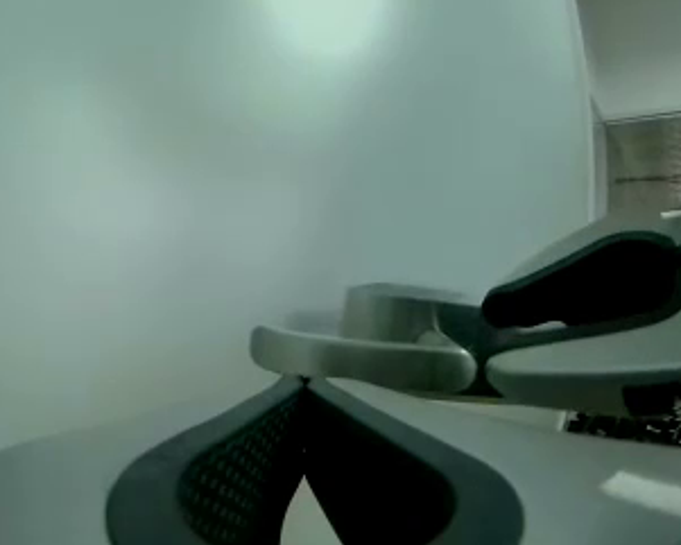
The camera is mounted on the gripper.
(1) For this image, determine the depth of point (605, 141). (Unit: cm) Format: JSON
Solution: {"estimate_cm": 186.7}
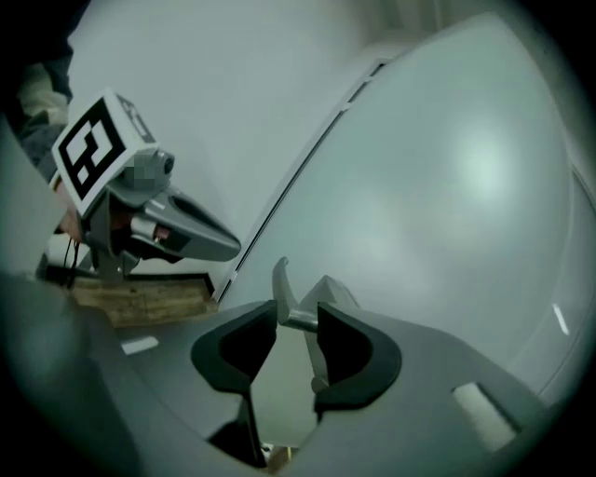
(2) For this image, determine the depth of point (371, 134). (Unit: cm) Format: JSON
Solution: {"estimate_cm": 55.9}
